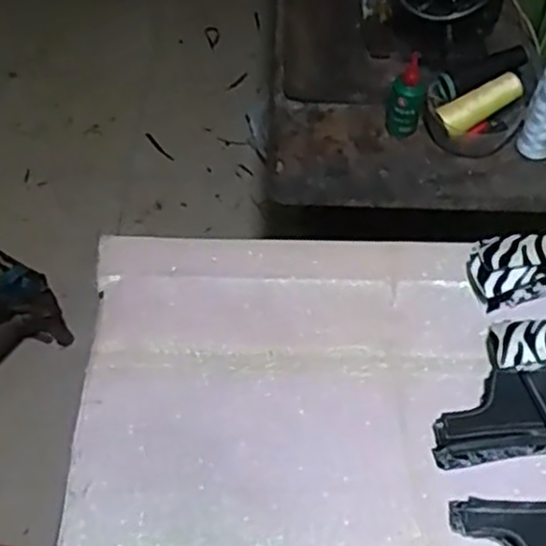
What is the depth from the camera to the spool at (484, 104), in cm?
94.3
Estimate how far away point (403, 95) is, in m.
0.923
